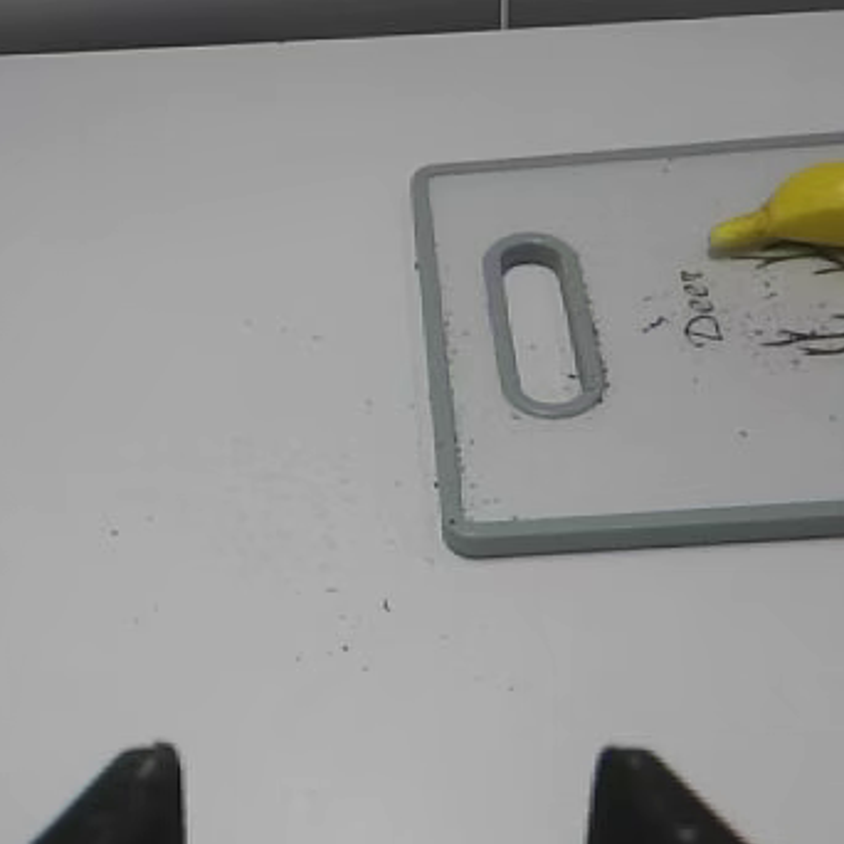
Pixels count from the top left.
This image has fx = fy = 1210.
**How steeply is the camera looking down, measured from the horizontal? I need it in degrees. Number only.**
45

